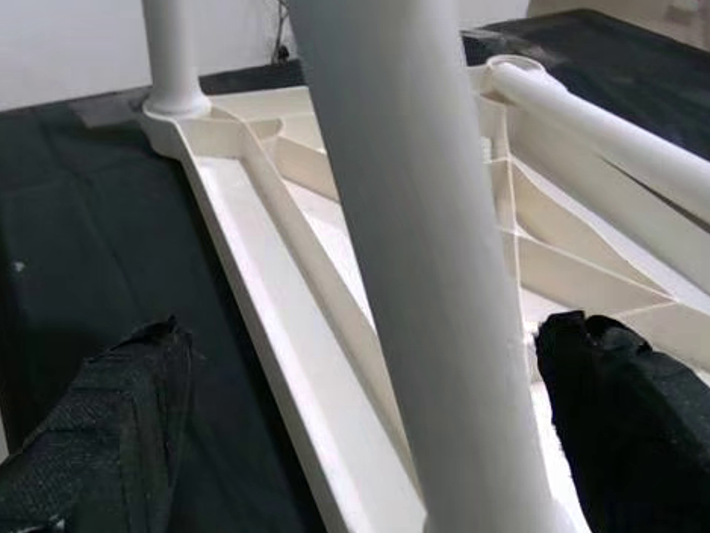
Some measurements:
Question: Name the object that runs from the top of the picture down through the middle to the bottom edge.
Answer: It is a leg of an upturned piece of plastic furniture.

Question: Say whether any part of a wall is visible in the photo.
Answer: Yes, in the background.

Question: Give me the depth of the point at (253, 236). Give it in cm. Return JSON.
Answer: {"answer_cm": 39.0}

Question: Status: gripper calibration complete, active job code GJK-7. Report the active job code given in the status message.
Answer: The active job code is GJK-7.

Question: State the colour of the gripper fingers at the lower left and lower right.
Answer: Black.

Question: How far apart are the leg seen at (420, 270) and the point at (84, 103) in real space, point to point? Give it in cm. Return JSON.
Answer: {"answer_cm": 50.1}

